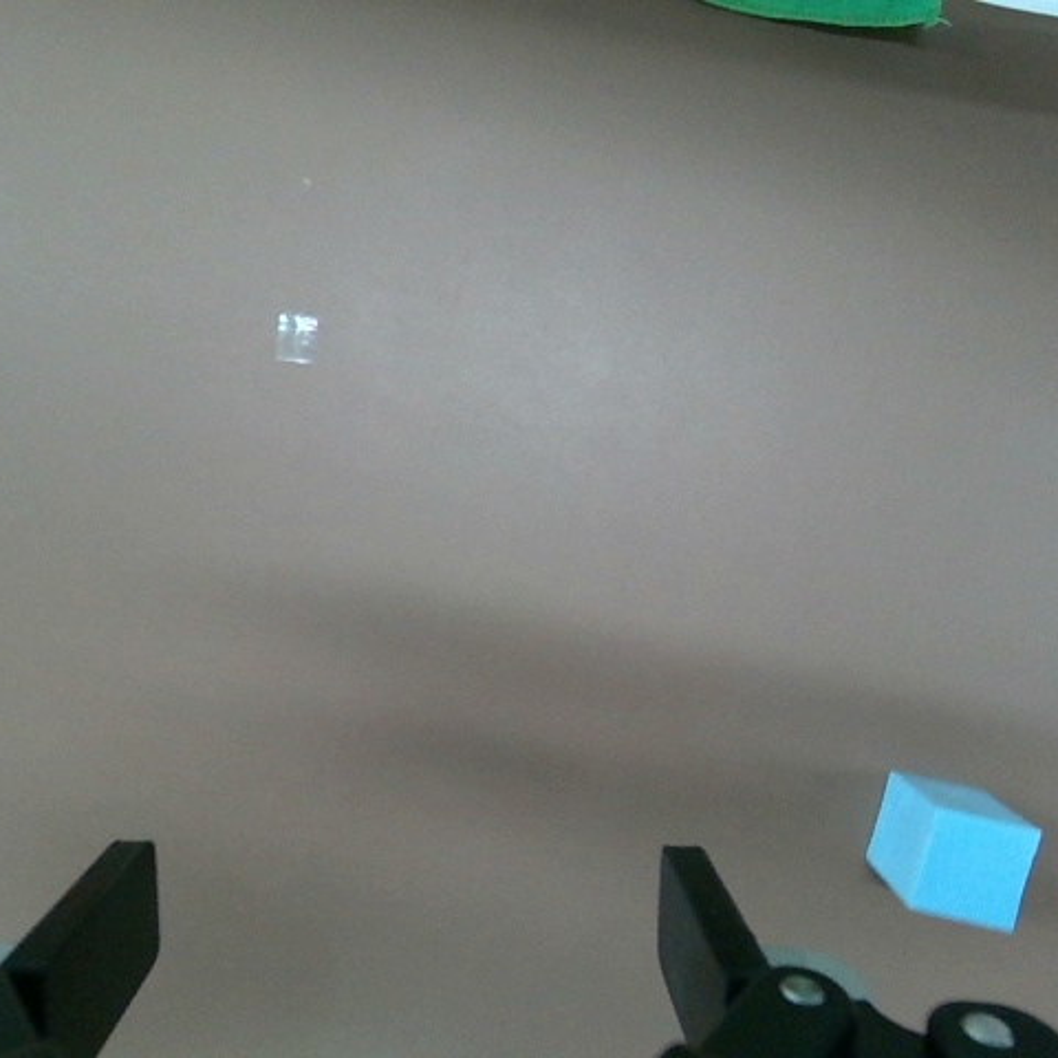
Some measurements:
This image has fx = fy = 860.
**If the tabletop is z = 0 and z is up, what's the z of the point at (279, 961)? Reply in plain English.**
Measured up from the tabletop, the point at (279, 961) is at 0.0 cm.

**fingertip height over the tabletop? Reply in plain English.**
The tool tip's height over the tabletop is 37.4 cm.

